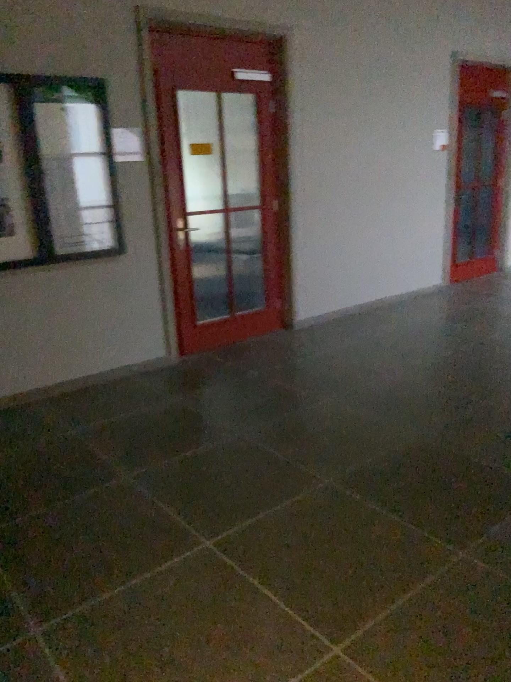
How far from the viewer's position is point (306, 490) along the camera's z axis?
2580mm

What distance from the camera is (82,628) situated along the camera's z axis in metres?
1.84

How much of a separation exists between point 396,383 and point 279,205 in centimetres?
199

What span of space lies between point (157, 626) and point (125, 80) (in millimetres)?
3345

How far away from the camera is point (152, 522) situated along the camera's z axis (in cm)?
238

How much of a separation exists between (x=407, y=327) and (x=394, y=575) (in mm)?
3201

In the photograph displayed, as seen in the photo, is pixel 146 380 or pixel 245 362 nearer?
pixel 146 380

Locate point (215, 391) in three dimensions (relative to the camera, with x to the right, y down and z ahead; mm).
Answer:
(-257, 385, 3779)

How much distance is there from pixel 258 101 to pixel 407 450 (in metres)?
3.15

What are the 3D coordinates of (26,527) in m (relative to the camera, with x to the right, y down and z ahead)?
(-0.95, 0.81, 2.38)

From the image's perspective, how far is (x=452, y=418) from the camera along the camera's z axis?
3.24 meters

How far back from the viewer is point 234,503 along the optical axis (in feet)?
8.22

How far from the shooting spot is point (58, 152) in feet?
11.9

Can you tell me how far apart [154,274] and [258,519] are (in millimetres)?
2354

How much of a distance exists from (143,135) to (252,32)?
1.29 metres

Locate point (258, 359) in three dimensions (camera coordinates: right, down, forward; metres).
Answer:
(0.03, 0.20, 4.35)

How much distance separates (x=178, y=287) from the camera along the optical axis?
442 centimetres

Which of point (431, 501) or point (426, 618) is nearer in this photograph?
point (426, 618)

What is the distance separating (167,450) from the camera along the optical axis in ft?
9.90

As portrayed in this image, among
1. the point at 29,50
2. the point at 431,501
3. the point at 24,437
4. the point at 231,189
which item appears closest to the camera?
the point at 431,501

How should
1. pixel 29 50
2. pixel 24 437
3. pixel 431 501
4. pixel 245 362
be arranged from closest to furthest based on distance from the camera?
1. pixel 431 501
2. pixel 24 437
3. pixel 29 50
4. pixel 245 362

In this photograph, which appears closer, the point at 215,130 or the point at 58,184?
the point at 58,184

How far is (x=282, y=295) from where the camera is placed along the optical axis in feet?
16.4
